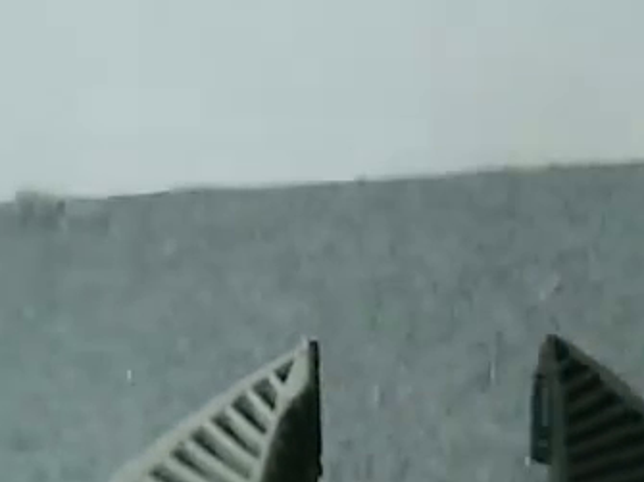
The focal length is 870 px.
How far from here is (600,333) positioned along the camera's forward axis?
437 mm

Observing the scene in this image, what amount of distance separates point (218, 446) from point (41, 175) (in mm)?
547

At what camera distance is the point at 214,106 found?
566 mm

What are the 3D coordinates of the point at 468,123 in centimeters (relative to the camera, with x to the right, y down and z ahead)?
(9.6, -7.7, 56.4)

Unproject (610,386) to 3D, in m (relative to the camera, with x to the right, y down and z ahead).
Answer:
(0.037, 0.019, 0.109)

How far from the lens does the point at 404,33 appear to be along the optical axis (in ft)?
1.72

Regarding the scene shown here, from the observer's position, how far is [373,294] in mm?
466

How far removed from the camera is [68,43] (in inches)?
21.31

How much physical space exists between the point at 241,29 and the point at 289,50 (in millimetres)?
31

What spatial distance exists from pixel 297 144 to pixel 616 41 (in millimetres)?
217

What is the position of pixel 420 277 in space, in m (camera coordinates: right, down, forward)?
(0.053, 0.020, 0.471)

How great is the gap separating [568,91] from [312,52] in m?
0.17

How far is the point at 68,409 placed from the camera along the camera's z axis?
1.449 feet

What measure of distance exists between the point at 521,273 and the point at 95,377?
0.23 metres

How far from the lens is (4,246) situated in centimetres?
53.1

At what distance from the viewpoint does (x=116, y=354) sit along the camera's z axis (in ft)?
1.51

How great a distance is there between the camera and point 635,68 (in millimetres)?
534

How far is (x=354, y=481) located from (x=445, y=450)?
0.04 meters
